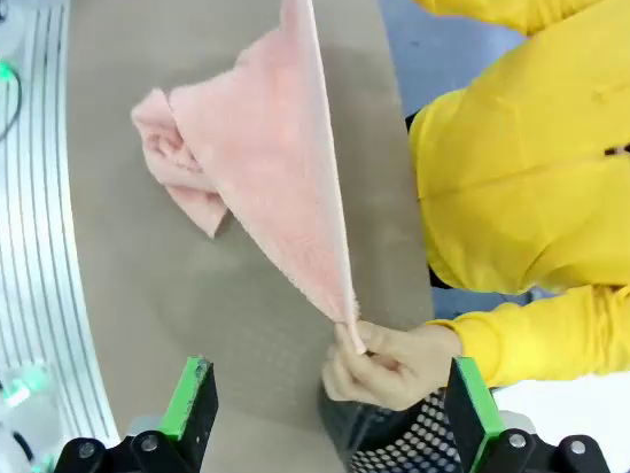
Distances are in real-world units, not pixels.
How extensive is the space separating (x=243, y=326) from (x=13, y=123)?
63.1cm

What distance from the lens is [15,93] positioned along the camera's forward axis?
669mm

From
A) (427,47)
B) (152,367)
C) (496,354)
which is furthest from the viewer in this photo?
(427,47)

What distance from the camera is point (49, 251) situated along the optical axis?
2.237 ft

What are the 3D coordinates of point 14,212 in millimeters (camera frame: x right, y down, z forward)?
(-589, -54, 664)

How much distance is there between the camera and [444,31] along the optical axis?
184.8 cm

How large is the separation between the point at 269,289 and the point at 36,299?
466mm

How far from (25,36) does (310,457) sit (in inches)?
41.37

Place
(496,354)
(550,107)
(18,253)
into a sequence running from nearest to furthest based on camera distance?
(496,354), (550,107), (18,253)

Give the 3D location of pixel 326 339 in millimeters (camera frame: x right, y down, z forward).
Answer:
(19, 174, 688)

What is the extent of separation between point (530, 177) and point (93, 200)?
0.648 m

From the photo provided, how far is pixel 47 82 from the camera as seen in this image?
692mm

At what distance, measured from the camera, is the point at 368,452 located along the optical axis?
0.653 m

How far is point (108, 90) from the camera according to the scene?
60.3cm

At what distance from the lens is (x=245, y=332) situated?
650mm

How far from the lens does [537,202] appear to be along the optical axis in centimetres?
51.0

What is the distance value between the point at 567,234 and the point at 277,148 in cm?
39.3

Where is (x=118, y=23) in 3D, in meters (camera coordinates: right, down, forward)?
(-0.345, -0.381, 0.610)

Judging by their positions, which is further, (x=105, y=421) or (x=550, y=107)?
(x=105, y=421)

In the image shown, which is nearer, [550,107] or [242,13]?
[550,107]

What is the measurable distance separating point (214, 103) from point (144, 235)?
240 millimetres

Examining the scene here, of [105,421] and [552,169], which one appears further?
[105,421]

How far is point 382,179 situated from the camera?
73.2cm
